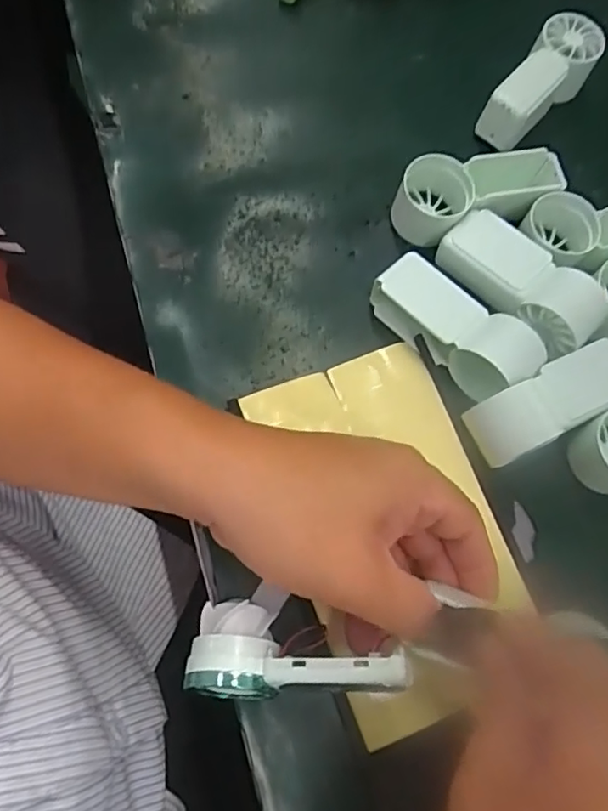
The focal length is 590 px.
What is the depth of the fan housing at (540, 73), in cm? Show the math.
Opposite edges: (590, 19), (494, 148)
Real size: about 10.1 cm
Size in the image = sqrt((590 - 494)^2 + (148 - 19)^2) = 161 px
Distance = focal length * real size / size in the image = 590 * 10.1 / 161 = 37.0 cm
